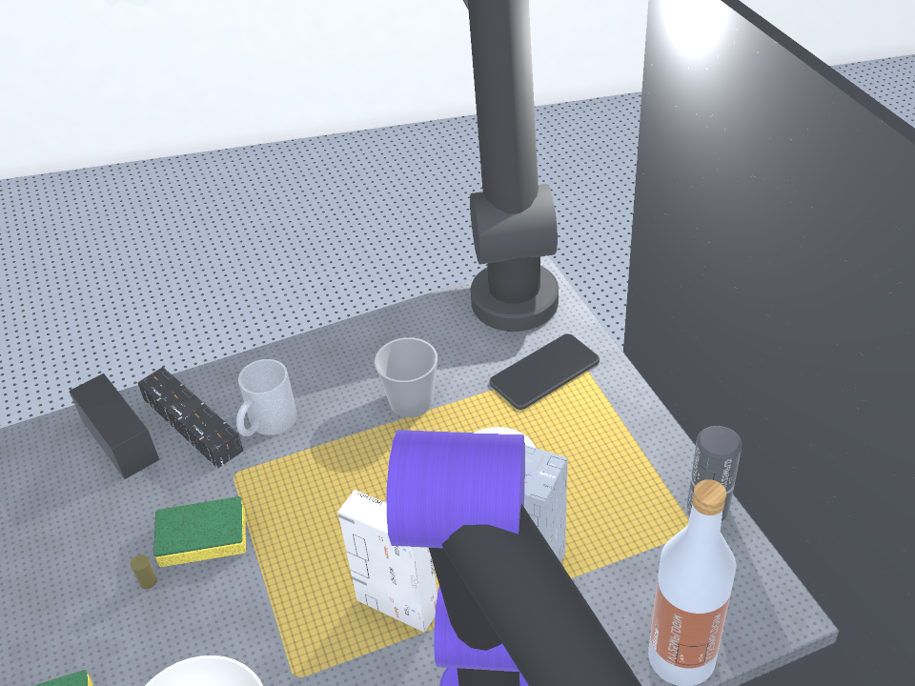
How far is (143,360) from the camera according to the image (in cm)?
295.7

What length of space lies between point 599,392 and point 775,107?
45.8cm

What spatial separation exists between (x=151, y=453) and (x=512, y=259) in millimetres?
576

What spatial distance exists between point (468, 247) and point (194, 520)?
1965mm

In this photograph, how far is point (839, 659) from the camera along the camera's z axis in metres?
1.603

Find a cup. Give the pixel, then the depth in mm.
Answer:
(408,366), 1537 mm

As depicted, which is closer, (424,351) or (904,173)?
(904,173)

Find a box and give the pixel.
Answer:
[386, 566]

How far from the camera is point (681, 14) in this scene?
145.8 centimetres

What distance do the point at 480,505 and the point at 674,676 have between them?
56.2 centimetres

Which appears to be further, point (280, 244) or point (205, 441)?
point (280, 244)

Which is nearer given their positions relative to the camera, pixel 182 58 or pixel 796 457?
pixel 796 457

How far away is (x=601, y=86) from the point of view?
148.19 inches

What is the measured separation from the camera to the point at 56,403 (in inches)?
112.48

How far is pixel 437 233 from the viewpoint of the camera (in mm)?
3288

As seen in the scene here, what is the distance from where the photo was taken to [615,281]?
10.120ft

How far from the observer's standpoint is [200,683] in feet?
3.971

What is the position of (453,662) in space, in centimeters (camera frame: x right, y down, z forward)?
(-0.4, 31.5, 106.1)

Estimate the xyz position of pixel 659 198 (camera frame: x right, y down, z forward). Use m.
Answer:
(0.316, -0.226, 1.687)
